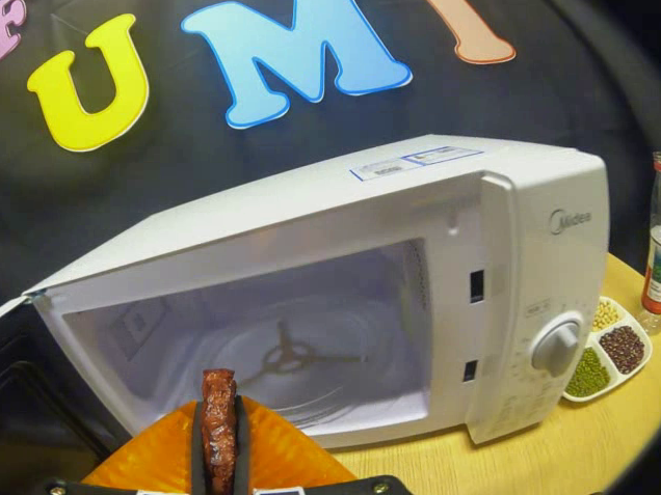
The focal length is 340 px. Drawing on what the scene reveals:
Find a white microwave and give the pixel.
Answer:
(511,224)

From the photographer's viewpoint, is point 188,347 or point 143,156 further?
point 143,156

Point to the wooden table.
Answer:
(511, 493)

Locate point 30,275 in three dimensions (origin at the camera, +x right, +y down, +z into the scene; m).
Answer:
(-0.706, 0.070, 0.581)

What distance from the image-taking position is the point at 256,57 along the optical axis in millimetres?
508

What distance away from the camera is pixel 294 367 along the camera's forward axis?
0.33 meters

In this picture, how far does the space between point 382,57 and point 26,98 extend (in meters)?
0.77

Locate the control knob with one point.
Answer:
[556, 346]

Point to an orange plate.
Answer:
(158, 462)

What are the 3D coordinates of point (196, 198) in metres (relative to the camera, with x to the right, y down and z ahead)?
(-0.240, -0.107, 0.587)

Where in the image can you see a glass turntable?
(313, 373)

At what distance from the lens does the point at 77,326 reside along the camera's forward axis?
0.21 meters

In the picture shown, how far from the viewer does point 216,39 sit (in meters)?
0.49

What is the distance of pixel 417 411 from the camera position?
241 millimetres

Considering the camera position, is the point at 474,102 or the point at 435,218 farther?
the point at 474,102

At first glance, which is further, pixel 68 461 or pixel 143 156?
pixel 143 156

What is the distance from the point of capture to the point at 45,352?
181 millimetres

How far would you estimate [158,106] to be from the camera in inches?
20.73

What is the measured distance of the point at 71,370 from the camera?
20.2 centimetres

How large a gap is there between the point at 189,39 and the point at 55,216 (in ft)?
1.71

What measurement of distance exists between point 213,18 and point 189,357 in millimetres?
664

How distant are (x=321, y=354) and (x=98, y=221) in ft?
1.82
